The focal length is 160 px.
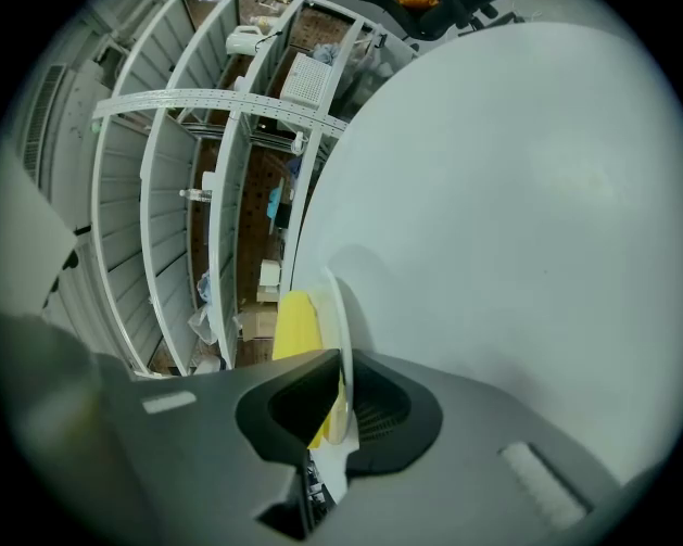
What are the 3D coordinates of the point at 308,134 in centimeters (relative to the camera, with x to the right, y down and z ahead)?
(-17.0, -71.2, 68.1)

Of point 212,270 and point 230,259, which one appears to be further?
point 230,259

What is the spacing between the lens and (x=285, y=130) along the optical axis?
3.241 ft

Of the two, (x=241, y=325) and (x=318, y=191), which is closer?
(x=318, y=191)

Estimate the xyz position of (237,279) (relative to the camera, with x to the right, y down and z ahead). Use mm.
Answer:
(-985, 64, 1405)

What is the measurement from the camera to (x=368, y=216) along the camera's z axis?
11.3 centimetres

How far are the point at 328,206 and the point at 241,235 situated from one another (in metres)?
1.388

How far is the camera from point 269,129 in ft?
3.114

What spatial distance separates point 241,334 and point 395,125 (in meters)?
1.985

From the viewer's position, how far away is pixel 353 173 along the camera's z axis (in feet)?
0.448

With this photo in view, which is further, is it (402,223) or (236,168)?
(236,168)

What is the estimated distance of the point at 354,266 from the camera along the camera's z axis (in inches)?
5.25

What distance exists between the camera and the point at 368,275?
10.8cm

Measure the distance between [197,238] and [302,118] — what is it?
1.244 meters

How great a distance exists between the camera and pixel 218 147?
2.943ft

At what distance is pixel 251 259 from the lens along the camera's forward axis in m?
1.386

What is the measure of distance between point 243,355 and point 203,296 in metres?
1.376

